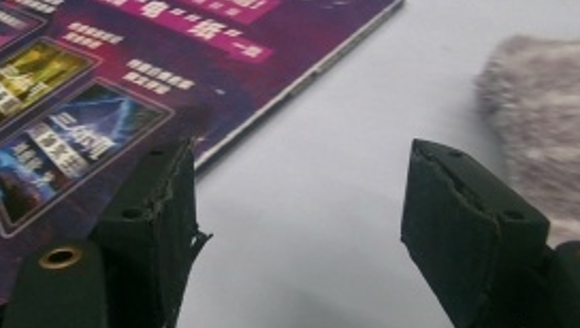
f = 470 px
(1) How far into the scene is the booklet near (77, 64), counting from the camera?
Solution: Roughly 191 mm.
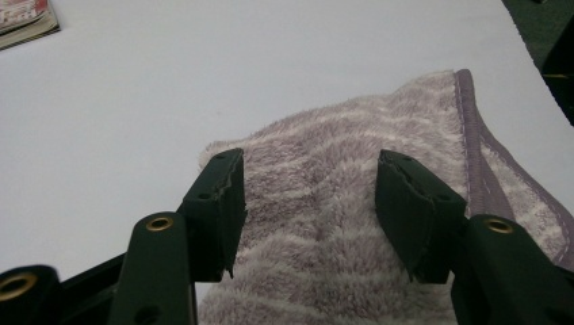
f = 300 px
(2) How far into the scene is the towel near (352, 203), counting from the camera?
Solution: Roughly 113 mm.
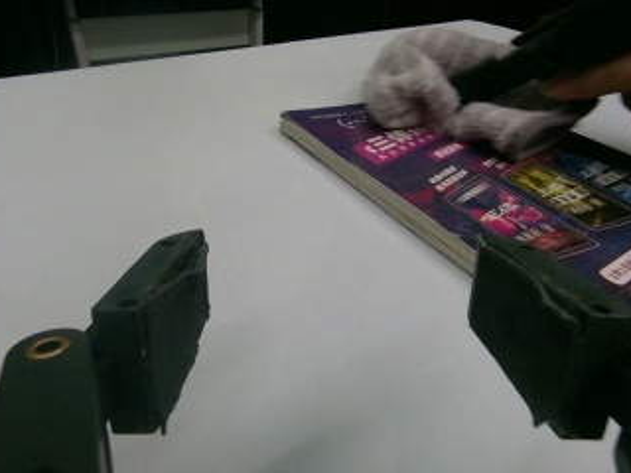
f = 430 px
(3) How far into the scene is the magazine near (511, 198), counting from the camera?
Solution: Roughly 236 mm.
